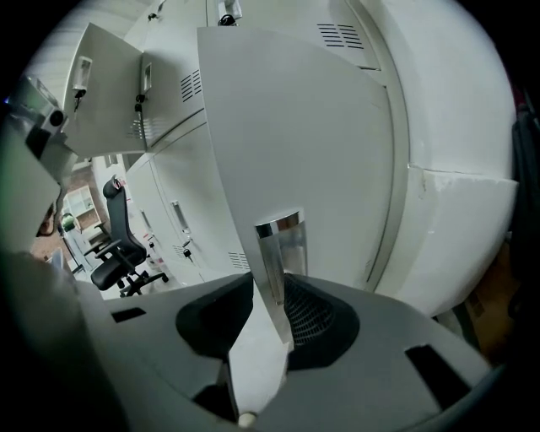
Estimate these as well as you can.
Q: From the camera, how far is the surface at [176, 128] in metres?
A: 0.223
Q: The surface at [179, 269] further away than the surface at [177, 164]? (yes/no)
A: yes
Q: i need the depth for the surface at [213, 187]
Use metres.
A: 0.265
